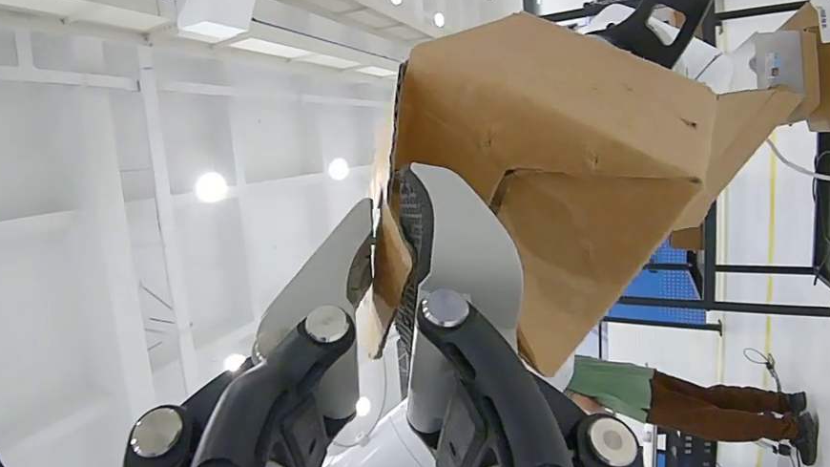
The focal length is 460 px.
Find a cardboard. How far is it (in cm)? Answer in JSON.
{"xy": [588, 147], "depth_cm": 11.0}
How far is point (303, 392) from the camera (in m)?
0.078
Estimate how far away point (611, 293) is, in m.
0.124
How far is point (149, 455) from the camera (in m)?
0.068
